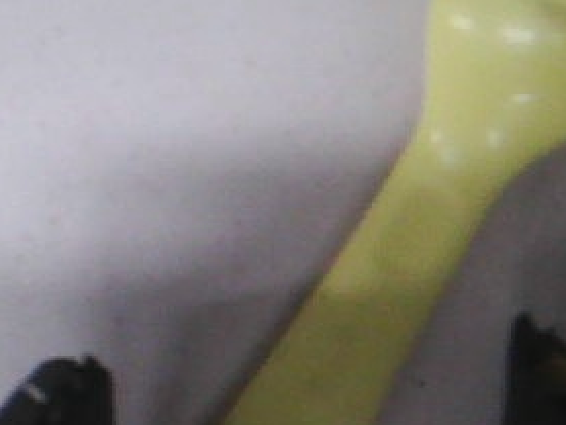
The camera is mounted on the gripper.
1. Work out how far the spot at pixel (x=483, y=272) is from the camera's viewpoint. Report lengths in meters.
0.127 m
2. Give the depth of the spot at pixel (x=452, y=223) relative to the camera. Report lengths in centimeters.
11.9 cm
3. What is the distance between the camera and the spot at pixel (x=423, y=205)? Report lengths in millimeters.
120 mm
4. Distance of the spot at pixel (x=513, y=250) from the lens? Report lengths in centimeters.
12.6 cm
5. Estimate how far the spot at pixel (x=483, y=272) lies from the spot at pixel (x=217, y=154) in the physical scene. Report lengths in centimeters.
3.7 cm
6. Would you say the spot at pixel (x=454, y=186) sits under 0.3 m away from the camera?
yep
